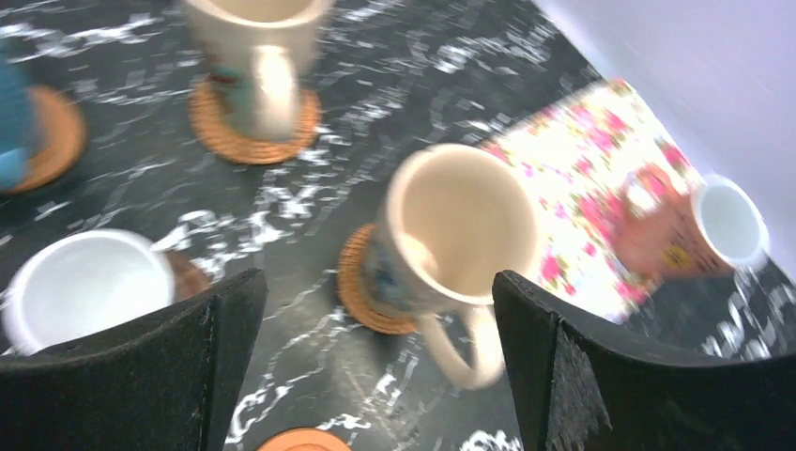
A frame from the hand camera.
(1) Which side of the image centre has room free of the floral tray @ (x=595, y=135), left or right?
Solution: left
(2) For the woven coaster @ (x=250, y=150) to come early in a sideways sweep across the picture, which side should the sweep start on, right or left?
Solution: left
